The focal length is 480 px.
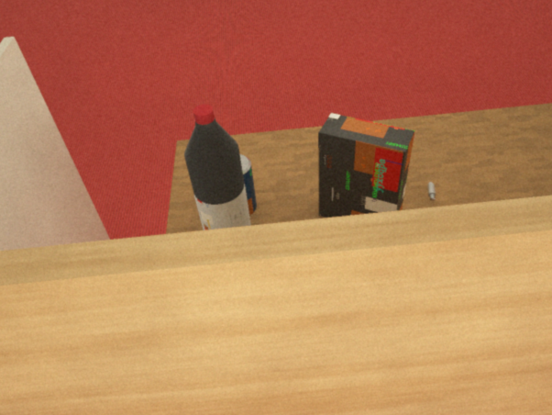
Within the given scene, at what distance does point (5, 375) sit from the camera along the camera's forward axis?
10.24 inches

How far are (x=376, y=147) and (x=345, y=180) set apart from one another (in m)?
0.104

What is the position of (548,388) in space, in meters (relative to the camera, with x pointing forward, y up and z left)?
(0.327, -0.122, -0.184)

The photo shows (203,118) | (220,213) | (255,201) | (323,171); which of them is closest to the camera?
(203,118)

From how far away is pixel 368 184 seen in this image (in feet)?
2.796

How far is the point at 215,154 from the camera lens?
73.1 cm

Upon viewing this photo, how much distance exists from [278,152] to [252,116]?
150.4 cm

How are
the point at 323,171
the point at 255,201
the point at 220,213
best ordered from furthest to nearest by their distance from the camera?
the point at 255,201 > the point at 323,171 > the point at 220,213

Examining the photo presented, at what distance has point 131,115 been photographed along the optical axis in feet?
8.714

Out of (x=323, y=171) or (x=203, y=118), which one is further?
(x=323, y=171)

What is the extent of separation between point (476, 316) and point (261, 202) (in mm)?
771

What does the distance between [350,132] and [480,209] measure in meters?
0.612

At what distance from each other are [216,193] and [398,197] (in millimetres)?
317

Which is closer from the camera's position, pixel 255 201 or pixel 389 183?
pixel 389 183

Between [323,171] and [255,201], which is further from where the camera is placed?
[255,201]

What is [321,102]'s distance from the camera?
8.593 ft

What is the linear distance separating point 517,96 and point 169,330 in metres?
2.727

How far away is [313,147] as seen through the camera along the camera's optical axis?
1.124 meters

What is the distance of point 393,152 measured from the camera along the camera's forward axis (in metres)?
0.781

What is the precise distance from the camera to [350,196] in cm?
89.2

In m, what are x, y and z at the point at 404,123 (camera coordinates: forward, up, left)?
(1.164, 0.204, -0.312)

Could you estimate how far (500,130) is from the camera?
1120mm

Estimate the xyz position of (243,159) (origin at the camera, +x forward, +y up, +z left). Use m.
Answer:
(0.920, 0.093, 0.062)
